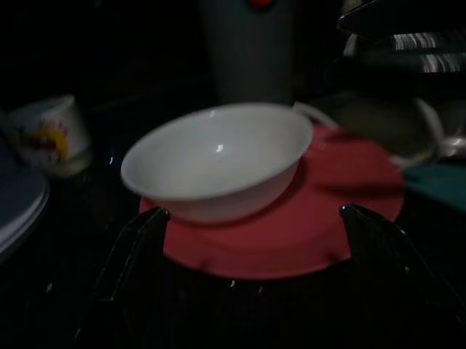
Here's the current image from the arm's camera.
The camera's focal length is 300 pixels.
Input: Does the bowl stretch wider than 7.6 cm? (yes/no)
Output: yes
